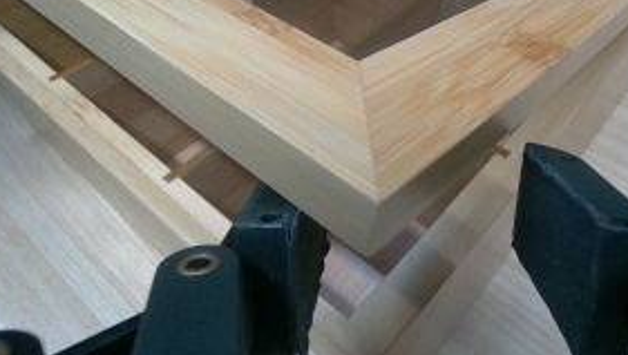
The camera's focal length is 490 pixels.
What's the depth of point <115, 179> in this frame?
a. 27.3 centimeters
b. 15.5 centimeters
b
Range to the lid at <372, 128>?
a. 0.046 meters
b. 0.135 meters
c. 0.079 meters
c
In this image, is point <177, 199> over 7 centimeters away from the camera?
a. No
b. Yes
b
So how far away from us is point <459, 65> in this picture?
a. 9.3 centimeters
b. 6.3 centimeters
a
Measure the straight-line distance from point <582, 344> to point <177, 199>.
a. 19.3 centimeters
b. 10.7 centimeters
b
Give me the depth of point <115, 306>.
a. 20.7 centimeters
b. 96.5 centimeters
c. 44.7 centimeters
a
